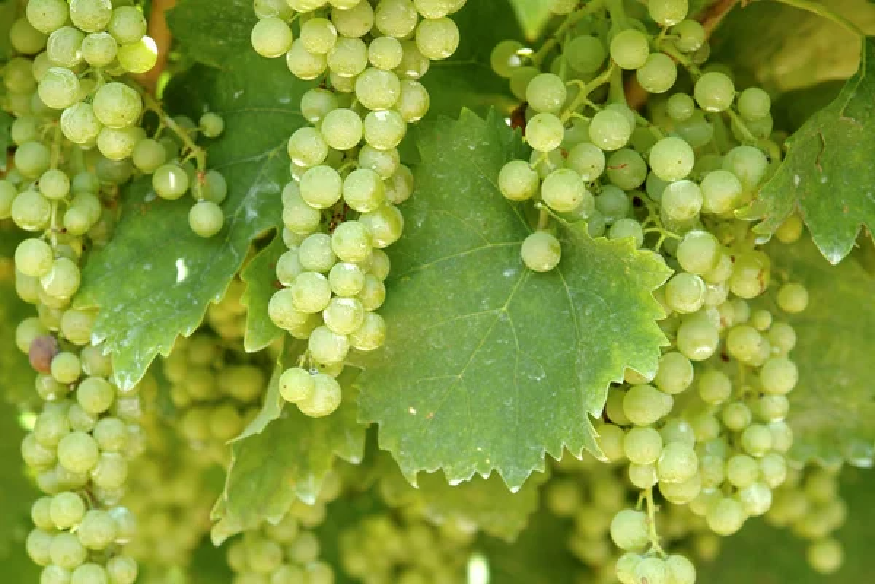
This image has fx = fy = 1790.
Operator: Please tell me the depth of the grape stem located at x=178, y=132 as seen from the camera.
Robot: 24.8 inches
Operator: Could you tell me how far apart the grape leaf located at x=499, y=323 and point x=61, y=435 really are?
Robot: 6.2 inches
Operator: What's the distance to the grape leaf located at x=499, y=323 from the camera position?
Robot: 23.9 inches
Operator: If I drew a straight line from point x=725, y=371 to the grape stem located at x=178, y=132, how long would it be?
Robot: 8.4 inches
Operator: Tell me the distance between point x=608, y=237 and point x=409, y=267.
Robot: 2.8 inches
